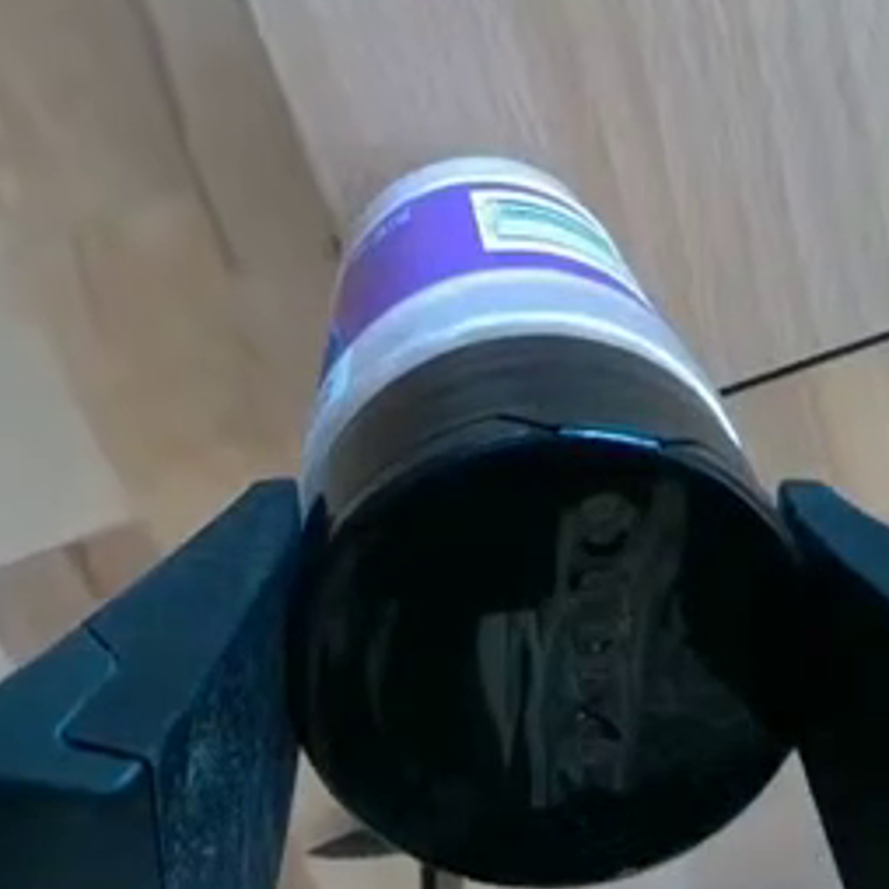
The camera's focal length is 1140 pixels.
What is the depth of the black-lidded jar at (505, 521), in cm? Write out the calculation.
Real size: about 3.8 cm
Edge pixels: (309, 521), (778, 521)
Size in the image = 778 - 309 = 469 px
Distance from the camera = focal length * real size / size in the image = 1140 * 3.8 / 469 = 9.2 cm
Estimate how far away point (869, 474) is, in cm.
26.4
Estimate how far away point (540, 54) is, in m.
0.191
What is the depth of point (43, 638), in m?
0.270
